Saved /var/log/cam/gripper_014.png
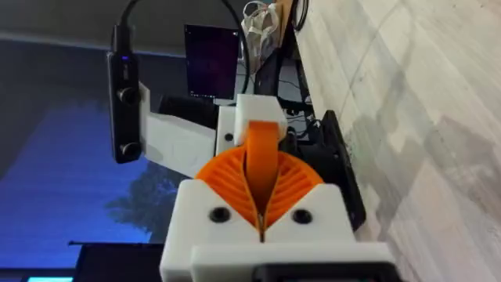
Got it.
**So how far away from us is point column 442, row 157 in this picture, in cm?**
~25.0 cm

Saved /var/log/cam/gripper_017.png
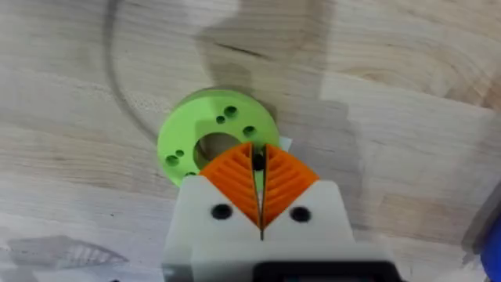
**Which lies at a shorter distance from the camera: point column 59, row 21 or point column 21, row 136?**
point column 59, row 21

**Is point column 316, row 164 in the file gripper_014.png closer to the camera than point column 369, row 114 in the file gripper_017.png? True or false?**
false

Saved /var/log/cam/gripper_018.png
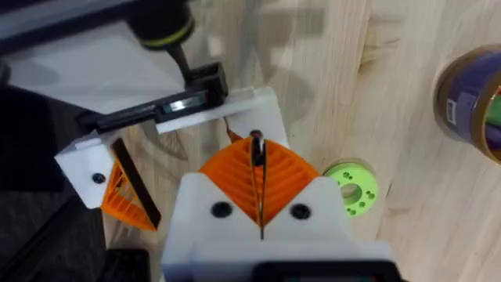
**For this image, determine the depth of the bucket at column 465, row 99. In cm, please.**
~33.8 cm

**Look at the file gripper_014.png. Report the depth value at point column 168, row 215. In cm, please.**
~219.9 cm

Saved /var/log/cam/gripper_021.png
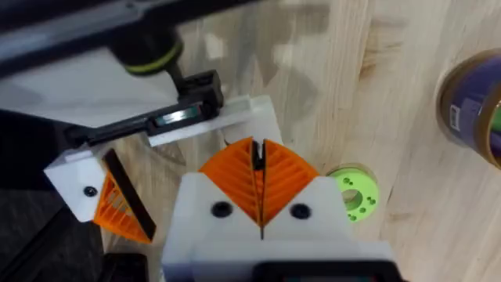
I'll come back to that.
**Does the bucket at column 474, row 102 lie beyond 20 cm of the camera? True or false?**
true

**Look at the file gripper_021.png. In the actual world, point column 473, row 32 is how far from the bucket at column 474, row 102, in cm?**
~10.2 cm

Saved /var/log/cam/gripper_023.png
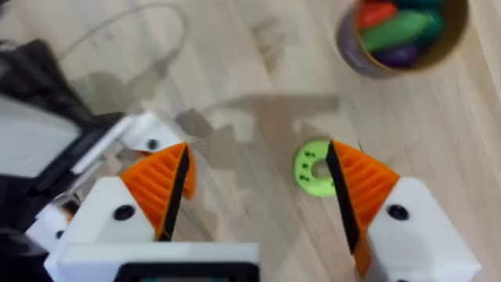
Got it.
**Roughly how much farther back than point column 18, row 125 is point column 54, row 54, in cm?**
~22.1 cm

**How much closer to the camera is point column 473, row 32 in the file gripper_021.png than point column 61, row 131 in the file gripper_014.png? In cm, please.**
204.9 cm

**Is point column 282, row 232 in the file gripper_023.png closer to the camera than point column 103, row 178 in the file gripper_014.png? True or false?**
true

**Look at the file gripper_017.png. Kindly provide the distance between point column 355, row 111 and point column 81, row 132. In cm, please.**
~20.5 cm

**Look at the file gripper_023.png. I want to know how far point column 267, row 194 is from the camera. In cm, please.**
~46.9 cm

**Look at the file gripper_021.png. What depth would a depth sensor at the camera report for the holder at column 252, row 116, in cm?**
~19.4 cm

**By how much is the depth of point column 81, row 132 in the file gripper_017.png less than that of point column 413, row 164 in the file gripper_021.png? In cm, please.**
21.4 cm

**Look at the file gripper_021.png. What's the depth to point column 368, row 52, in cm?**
~36.3 cm

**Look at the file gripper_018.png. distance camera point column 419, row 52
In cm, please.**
~37.8 cm

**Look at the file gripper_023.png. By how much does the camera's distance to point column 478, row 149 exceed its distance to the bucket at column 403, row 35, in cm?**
~10.0 cm

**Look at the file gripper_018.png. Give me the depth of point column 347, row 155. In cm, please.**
~42.8 cm

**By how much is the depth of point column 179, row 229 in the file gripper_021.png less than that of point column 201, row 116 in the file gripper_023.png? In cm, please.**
32.3 cm

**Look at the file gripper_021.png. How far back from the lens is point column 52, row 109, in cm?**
~13.4 cm

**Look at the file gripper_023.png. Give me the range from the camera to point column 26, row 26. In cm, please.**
~42.8 cm

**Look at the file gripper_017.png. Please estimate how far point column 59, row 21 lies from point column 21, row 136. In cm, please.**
~9.5 cm

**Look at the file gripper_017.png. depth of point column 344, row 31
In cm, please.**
~18.7 cm

